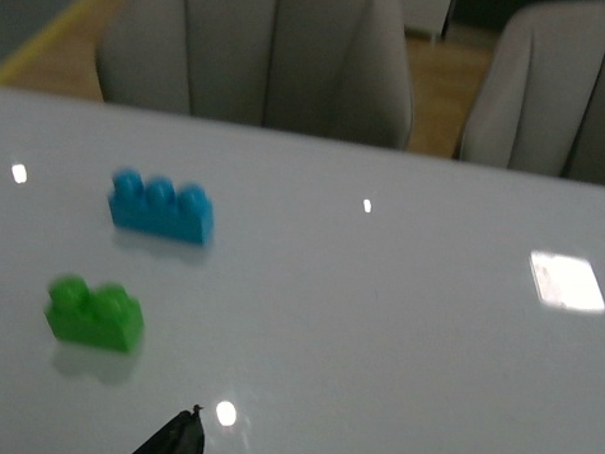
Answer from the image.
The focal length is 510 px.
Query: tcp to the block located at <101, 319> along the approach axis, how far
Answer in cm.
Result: Roughly 25.2 centimeters.
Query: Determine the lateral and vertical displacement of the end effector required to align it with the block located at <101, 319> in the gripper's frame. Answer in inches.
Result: It's 7.8 inches left and 5.6 inches down.
